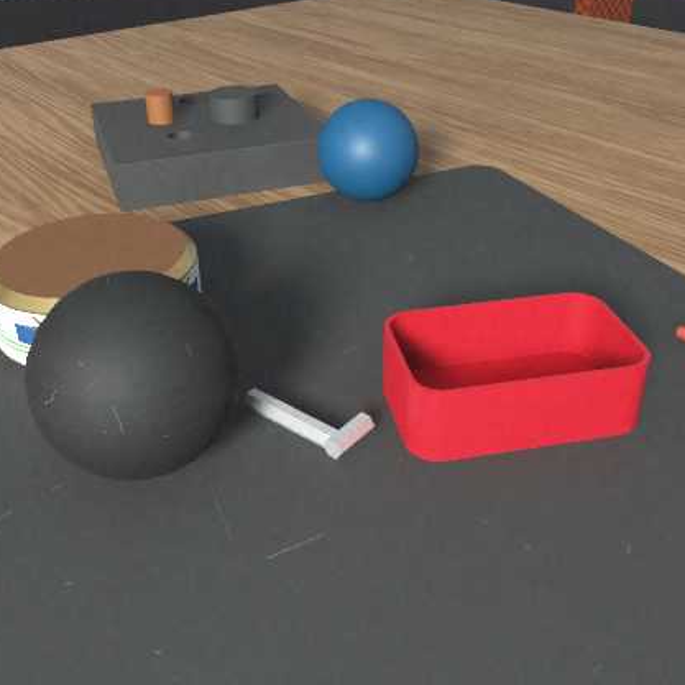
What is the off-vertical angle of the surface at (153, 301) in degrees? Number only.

67

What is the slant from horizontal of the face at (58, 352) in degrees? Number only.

50

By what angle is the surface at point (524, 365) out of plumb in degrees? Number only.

89

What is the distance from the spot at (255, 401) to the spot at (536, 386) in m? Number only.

0.10

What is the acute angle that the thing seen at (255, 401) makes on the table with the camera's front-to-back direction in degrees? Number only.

51

